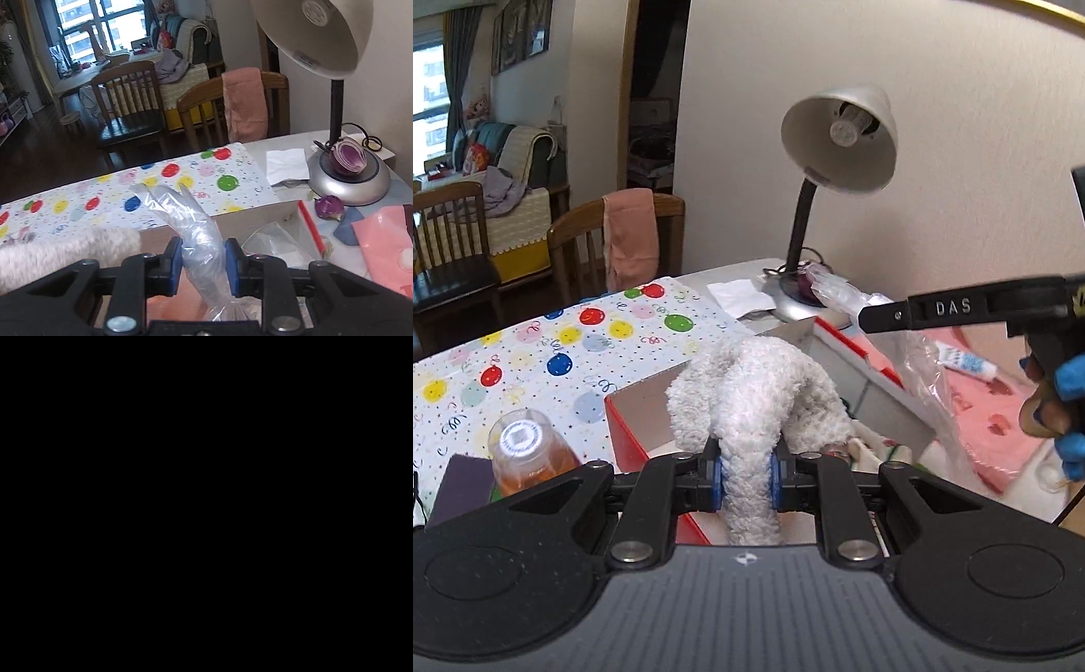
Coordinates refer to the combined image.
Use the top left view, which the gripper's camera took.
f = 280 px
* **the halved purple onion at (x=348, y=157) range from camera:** 433 millimetres
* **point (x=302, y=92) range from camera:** 912 millimetres
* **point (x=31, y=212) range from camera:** 594 millimetres
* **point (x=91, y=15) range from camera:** 3875 millimetres
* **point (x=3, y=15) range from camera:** 3095 millimetres
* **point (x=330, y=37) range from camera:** 262 millimetres
